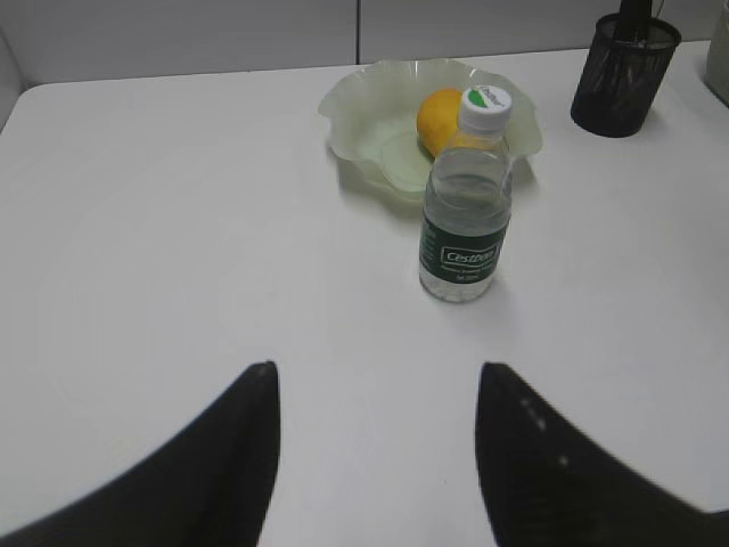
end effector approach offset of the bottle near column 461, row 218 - 26.4 centimetres
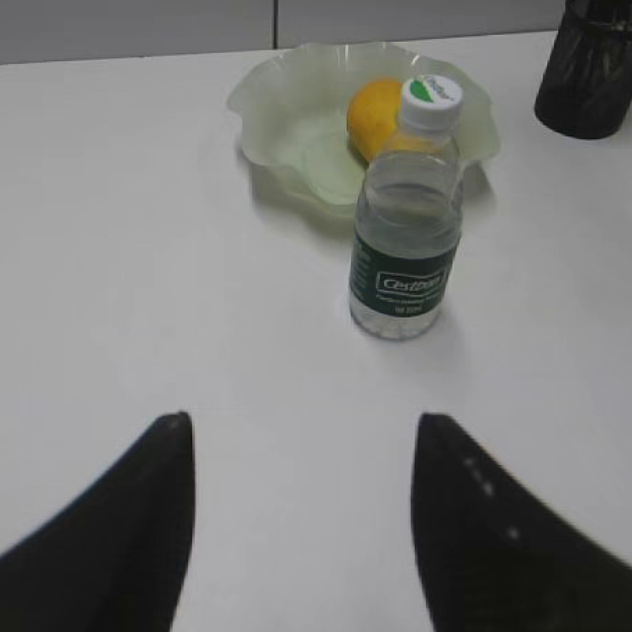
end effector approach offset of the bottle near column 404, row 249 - 26.7 centimetres
